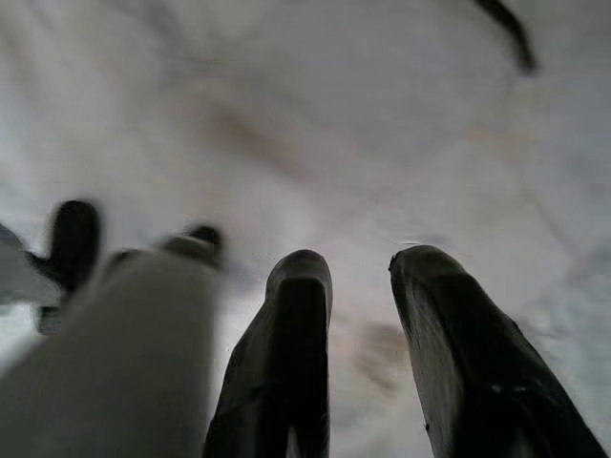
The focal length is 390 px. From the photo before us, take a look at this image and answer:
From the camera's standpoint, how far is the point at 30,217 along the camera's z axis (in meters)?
0.57

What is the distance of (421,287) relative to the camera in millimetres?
77

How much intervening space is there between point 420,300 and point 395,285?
2.1 centimetres

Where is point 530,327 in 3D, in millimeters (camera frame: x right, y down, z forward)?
(405, 185, 687)

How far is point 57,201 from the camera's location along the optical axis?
575mm

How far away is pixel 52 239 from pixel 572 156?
37.05 inches

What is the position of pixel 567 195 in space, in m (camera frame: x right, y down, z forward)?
(0.520, -0.059, 0.755)

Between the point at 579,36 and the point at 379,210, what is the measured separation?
0.57m

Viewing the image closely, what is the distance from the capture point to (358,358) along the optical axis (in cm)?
66.0

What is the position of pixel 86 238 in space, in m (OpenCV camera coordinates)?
(-0.321, 0.020, 0.563)

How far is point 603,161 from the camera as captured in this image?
776mm

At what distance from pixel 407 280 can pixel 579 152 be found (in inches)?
34.76

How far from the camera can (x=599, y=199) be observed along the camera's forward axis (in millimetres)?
761

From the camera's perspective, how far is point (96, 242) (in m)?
0.57

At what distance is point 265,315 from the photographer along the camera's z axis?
0.07m

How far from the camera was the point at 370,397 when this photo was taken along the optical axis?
0.67 metres

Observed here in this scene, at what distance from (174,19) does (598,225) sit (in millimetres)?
844
